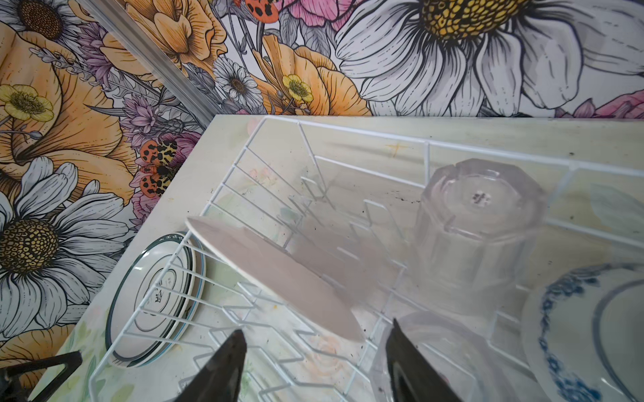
(1) Check: the plate at pixel column 582, row 327 lies to the left of the end effector? Answer in JSON.
Solution: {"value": false}
(2) Robot, how far forward along the approach axis is the plate at pixel column 582, row 327 from your fingertips? [millimetres] Answer in JSON.
Solution: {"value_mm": 22}
